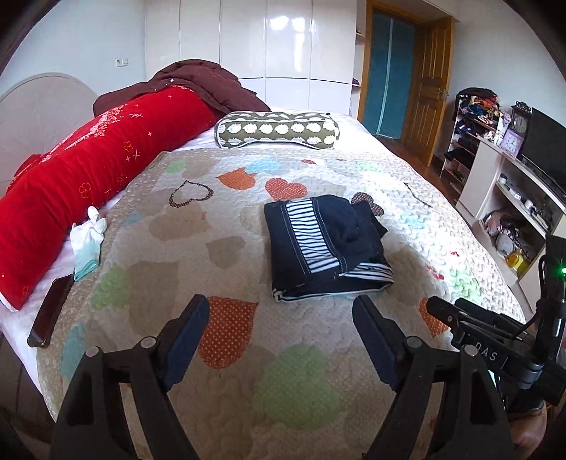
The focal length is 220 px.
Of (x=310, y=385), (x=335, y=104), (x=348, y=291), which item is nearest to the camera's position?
(x=310, y=385)

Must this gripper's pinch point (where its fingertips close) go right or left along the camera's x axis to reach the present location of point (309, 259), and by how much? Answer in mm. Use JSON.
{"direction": "right", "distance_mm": 33}

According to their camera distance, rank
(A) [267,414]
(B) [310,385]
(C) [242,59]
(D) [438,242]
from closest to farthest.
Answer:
(A) [267,414] → (B) [310,385] → (D) [438,242] → (C) [242,59]

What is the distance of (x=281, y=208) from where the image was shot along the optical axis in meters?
0.31

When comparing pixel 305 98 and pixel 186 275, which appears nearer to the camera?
pixel 186 275

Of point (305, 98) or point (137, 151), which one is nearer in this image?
point (137, 151)

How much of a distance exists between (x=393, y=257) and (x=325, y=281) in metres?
0.14

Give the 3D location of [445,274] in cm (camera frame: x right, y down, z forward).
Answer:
(27.7, 6.1, 28.7)

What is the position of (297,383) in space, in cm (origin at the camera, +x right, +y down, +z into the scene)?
(1.7, 14.7, 18.6)

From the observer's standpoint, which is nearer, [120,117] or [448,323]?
[448,323]

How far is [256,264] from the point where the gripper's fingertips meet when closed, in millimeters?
179

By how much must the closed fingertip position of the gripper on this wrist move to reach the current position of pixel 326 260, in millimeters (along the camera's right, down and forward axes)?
(51, -11, 109)

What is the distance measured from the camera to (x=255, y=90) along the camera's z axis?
5.678 ft

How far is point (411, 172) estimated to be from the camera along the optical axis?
570 mm

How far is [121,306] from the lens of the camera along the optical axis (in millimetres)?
237

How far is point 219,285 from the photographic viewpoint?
279 mm

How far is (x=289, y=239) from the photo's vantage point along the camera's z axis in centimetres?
27.1

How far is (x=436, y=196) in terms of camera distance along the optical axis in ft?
1.50

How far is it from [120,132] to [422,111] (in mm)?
3418

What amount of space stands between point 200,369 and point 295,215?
0.23 m

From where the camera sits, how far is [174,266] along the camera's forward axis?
0.30 metres

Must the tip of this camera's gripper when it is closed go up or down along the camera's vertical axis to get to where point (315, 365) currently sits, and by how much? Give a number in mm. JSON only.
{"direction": "down", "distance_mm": 100}

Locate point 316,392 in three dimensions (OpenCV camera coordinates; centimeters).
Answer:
(3.6, 15.5, 17.9)

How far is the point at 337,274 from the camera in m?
0.24

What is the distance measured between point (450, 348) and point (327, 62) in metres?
2.37

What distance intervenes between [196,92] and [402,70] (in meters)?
3.45

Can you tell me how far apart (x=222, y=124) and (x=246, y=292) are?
59.7cm
